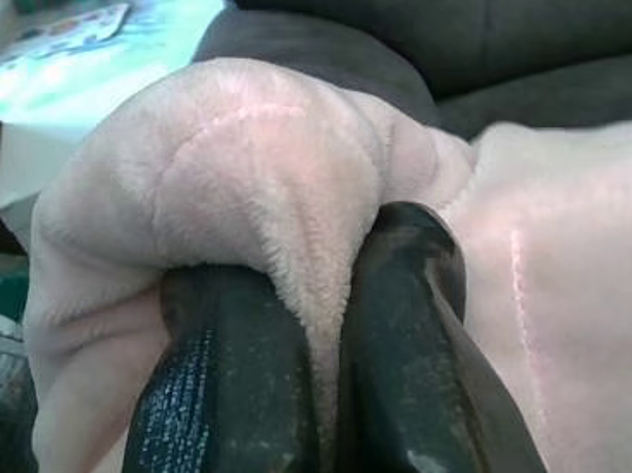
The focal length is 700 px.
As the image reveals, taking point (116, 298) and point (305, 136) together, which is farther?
point (116, 298)

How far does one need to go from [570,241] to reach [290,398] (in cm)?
6.8

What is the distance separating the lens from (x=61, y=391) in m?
0.112

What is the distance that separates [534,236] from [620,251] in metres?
0.012

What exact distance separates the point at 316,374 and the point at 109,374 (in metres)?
0.052

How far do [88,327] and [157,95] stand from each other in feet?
0.143

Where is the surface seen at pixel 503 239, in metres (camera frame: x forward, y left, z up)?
(0.113, -0.029, 0.000)

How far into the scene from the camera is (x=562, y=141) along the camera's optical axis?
0.134 m

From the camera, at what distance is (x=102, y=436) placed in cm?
11.2

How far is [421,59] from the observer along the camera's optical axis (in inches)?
32.46

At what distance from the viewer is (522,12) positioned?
31.66 inches

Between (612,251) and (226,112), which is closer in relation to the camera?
(226,112)

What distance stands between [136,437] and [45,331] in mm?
53

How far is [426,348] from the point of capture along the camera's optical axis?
0.210 feet

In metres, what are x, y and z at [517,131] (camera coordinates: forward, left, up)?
(0.138, -0.039, 0.021)

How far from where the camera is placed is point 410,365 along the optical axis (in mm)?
63

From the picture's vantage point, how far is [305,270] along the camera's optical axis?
70 millimetres

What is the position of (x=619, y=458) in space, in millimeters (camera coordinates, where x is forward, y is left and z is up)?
(98, -40, -29)

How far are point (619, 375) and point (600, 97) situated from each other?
734 millimetres

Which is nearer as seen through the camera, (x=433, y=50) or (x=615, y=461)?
(x=615, y=461)

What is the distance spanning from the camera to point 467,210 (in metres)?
0.119

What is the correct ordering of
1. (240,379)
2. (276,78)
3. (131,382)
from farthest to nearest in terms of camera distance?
(131,382), (276,78), (240,379)

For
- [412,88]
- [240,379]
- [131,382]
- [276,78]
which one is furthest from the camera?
[412,88]
